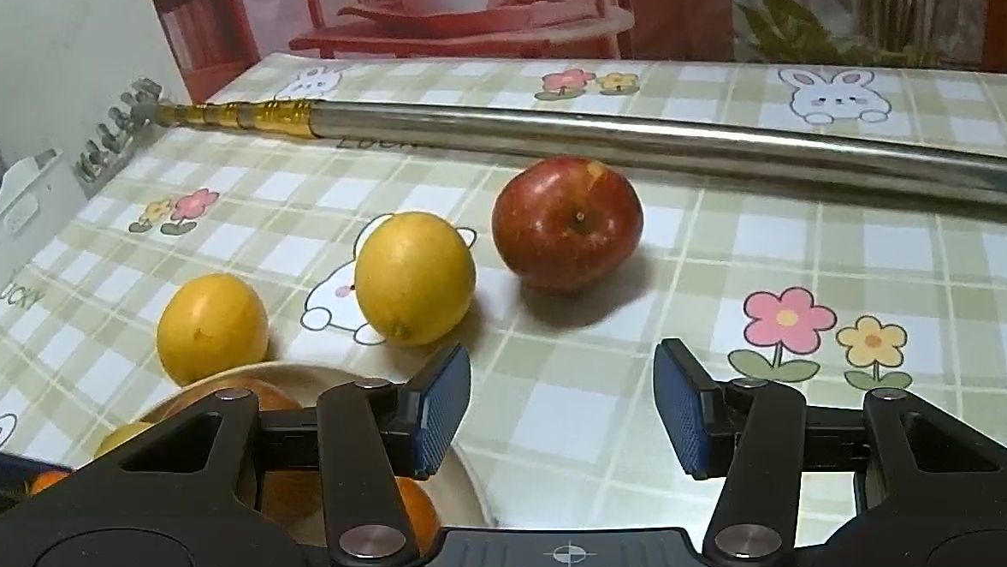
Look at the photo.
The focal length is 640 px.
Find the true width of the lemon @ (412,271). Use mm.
55 millimeters
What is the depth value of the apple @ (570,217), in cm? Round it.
28 centimeters
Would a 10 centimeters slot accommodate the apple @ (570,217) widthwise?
Yes
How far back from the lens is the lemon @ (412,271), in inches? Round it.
10 inches
